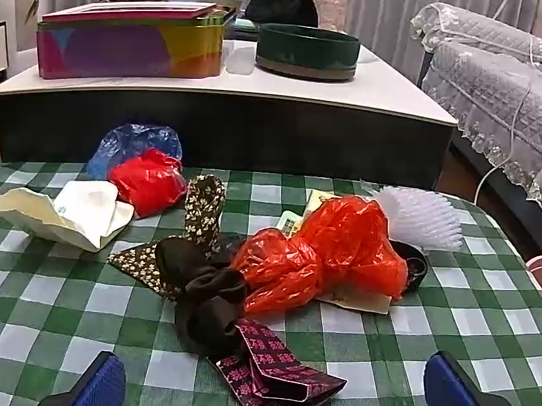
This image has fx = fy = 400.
estimated width of the red bag @ (150, 182): 67 mm
measured depth of the red bag @ (150, 182): 372 mm
viewer distance to the dark bowl @ (288, 50): 462 mm
